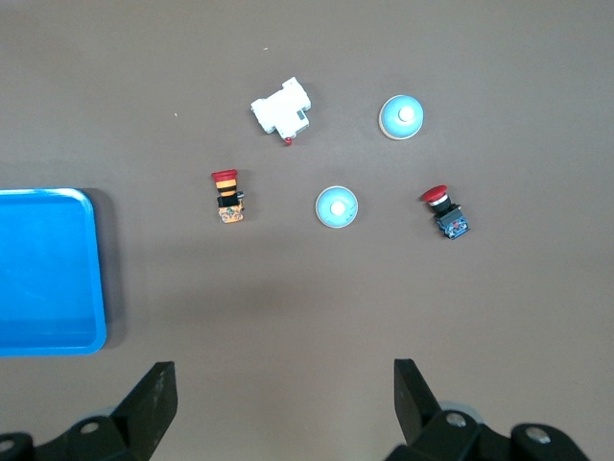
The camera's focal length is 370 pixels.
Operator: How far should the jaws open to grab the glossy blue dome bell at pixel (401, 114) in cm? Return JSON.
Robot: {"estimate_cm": 6.1}
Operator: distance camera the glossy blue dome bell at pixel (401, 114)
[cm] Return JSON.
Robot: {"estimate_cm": 52.2}
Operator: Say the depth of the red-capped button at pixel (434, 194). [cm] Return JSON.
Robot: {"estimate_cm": 54.1}
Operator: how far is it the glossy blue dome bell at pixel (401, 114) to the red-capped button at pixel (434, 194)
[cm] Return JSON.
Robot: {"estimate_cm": 12.4}
